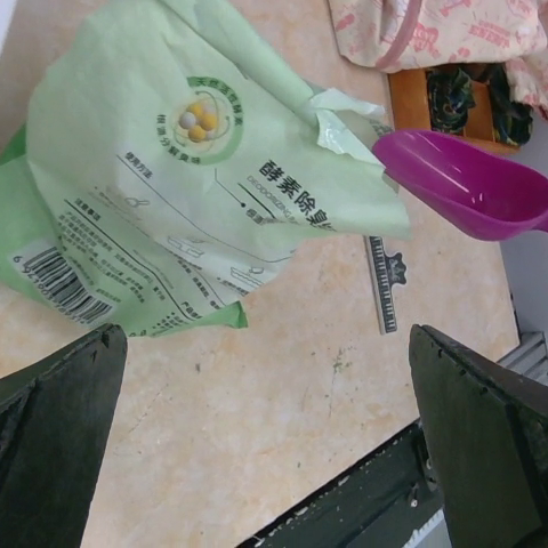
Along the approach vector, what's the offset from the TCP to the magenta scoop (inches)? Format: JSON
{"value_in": 6.9}

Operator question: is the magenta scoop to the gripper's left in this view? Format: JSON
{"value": false}

